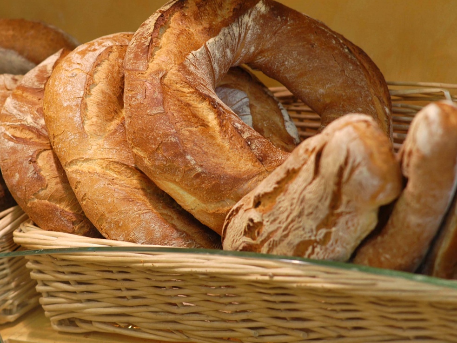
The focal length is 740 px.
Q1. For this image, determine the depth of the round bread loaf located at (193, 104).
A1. 32.2 inches

